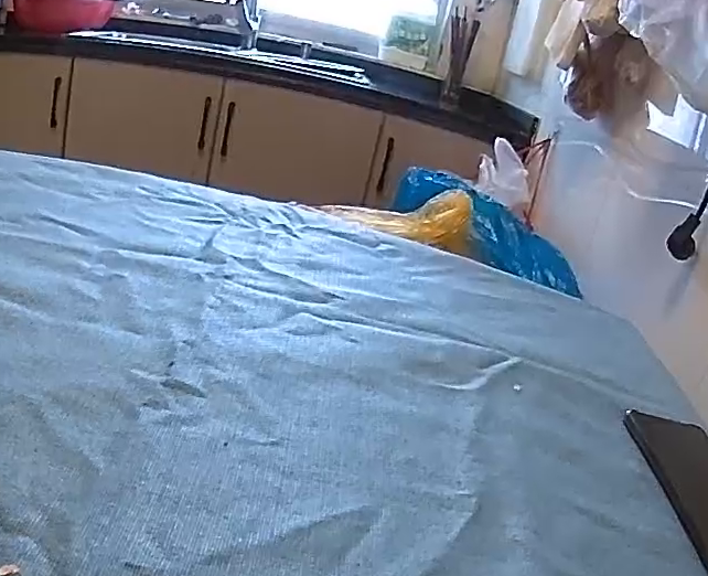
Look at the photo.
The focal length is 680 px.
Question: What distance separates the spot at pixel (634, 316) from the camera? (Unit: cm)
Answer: 85.3

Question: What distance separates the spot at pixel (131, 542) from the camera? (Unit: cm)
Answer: 21.7

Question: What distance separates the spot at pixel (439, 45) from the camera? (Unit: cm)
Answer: 200.0

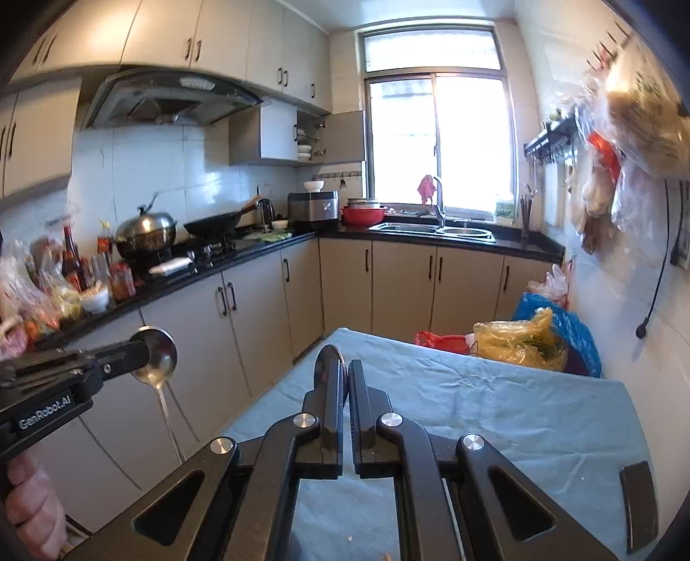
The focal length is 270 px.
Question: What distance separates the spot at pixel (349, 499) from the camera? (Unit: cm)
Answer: 23.5

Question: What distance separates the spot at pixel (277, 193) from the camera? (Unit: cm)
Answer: 196.8

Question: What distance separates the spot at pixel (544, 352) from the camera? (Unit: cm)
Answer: 65.4

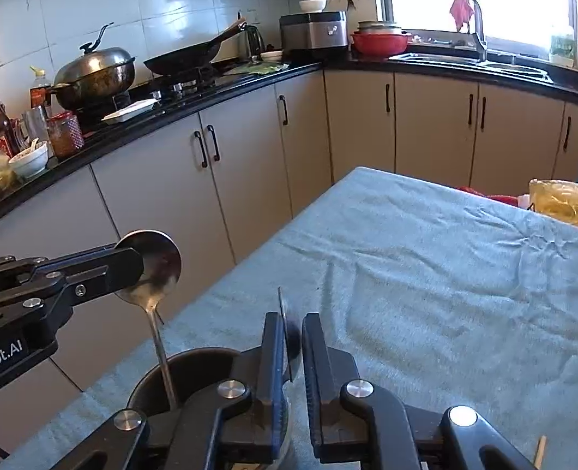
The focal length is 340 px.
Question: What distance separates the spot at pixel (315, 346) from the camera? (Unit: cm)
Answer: 9.9

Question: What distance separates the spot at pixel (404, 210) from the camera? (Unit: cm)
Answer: 43.0

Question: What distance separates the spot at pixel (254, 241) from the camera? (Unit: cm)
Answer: 141.3

